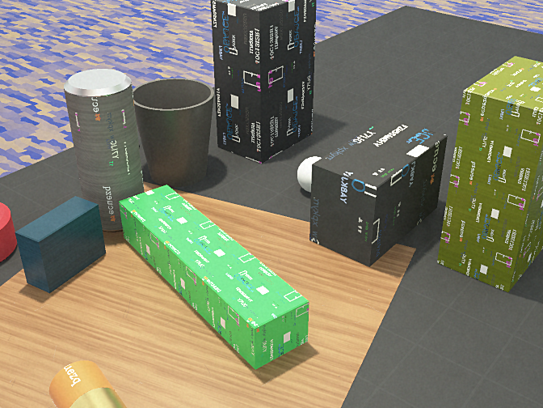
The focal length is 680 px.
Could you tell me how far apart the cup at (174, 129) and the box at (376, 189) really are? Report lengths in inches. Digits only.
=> 8.3
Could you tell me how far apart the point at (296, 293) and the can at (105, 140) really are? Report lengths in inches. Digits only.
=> 8.1
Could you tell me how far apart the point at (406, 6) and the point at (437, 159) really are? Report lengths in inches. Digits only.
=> 28.0
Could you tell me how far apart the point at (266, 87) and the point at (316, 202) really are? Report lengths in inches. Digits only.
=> 6.4
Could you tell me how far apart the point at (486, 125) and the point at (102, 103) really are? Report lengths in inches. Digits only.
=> 11.6
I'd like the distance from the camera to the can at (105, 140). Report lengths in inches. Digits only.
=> 22.0
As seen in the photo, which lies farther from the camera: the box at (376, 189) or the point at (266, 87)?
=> point at (266, 87)
